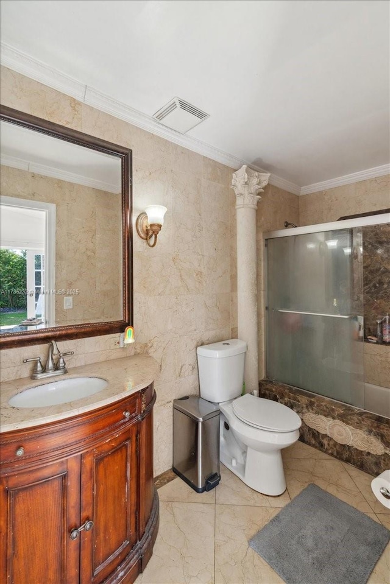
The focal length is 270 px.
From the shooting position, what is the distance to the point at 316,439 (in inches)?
90.5

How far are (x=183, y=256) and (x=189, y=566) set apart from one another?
70.3 inches

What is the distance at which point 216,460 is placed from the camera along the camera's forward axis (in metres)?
1.93

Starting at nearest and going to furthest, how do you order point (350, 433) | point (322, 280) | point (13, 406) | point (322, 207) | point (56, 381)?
point (13, 406)
point (56, 381)
point (350, 433)
point (322, 280)
point (322, 207)

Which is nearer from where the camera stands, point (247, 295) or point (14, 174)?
point (14, 174)

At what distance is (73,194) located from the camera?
1.56 m

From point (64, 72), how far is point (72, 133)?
0.94 ft

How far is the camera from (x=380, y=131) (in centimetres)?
203

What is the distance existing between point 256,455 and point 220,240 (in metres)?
1.64

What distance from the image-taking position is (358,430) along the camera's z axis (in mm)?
2043

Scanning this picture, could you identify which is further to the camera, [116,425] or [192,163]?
[192,163]

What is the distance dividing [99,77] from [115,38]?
28cm

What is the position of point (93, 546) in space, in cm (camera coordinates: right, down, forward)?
(-41, 103, 111)

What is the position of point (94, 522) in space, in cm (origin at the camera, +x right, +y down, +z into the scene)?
(-41, 93, 111)

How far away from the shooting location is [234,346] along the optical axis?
7.16 feet

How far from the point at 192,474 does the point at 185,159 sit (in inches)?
89.3

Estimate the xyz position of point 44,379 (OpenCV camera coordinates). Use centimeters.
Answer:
(-73, 42, 132)

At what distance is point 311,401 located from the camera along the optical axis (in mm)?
2326

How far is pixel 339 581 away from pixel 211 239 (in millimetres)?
2133

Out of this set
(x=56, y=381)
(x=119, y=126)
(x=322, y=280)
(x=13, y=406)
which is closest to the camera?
(x=13, y=406)

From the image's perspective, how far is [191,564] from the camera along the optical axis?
53.6 inches

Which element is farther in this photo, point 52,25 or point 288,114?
point 288,114

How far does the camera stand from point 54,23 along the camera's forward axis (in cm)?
118
